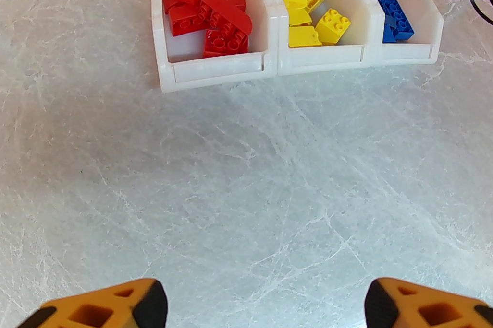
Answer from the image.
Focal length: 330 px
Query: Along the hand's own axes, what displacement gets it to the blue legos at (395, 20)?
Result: right: 21.1 centimetres; up: 3.8 centimetres; forward: 35.3 centimetres
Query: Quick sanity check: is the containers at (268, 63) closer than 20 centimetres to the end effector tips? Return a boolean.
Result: false
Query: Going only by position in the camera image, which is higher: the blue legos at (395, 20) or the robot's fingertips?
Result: the blue legos at (395, 20)
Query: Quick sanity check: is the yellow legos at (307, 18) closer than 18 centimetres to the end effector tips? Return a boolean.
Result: false
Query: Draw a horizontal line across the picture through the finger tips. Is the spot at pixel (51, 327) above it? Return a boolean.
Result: false
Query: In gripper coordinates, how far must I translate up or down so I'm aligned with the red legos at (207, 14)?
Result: up: 4.6 centimetres
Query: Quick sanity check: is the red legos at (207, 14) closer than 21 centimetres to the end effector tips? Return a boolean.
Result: false
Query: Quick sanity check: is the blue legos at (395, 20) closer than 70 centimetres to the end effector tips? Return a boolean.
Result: true
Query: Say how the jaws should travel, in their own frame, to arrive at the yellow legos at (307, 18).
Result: right: 7.8 centimetres; up: 3.6 centimetres; forward: 32.2 centimetres
